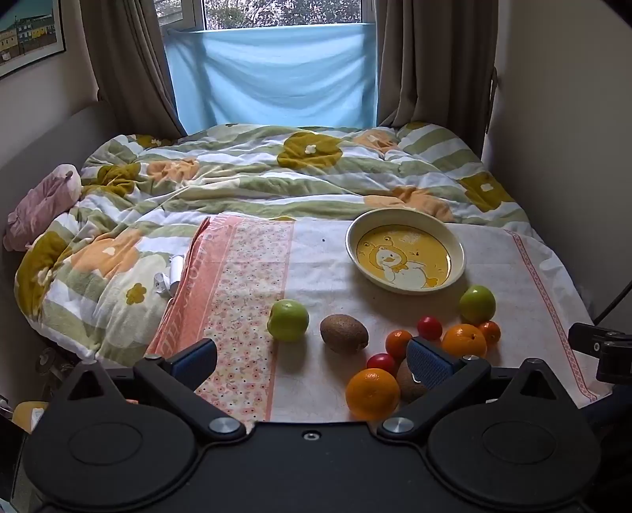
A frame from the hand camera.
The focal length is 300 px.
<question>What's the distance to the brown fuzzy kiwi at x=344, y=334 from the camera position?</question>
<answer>0.344m</answer>
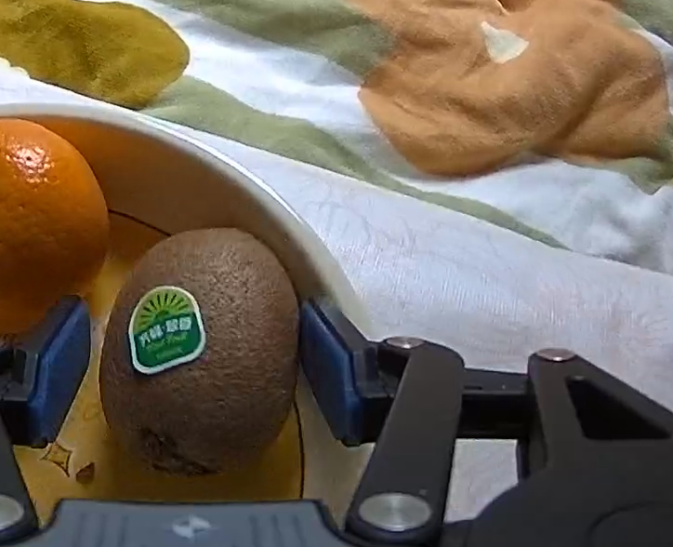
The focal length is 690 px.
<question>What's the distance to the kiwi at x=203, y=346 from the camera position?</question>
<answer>0.128m</answer>
